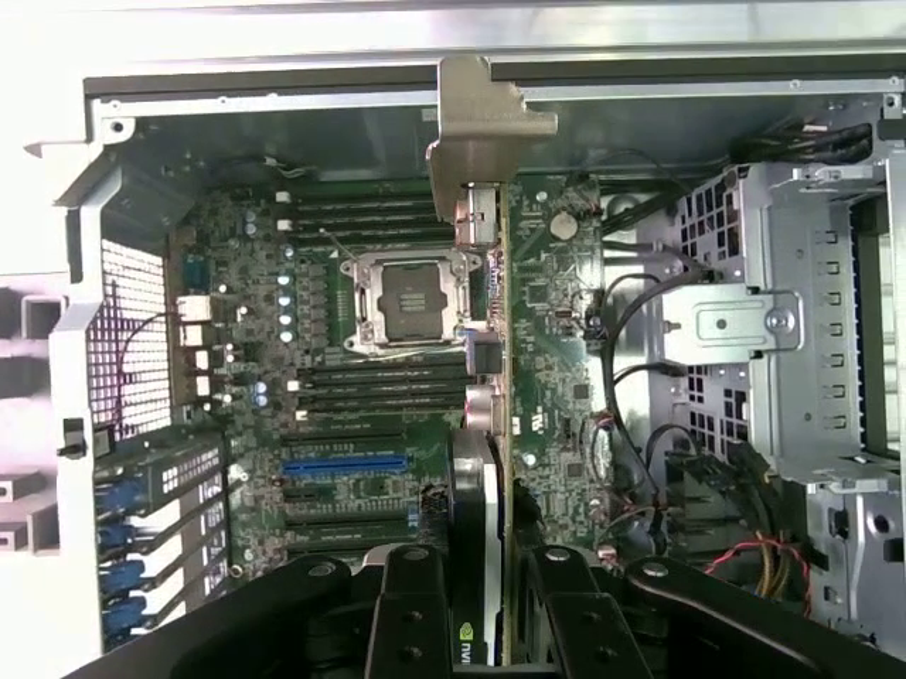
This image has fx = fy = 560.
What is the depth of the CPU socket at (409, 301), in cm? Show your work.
Real size ≈ 8.3 cm
Endpoints: (356, 304), (469, 298)
Apparent size = √((469 − 356)² + (304 − 298)²) = 113 px
Depth = focal length × real size ÷ apparent size = 560 × 8.3 ÷ 113 = 41.1 cm
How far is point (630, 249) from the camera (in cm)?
43.0
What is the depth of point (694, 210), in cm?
40.1
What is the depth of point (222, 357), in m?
0.40
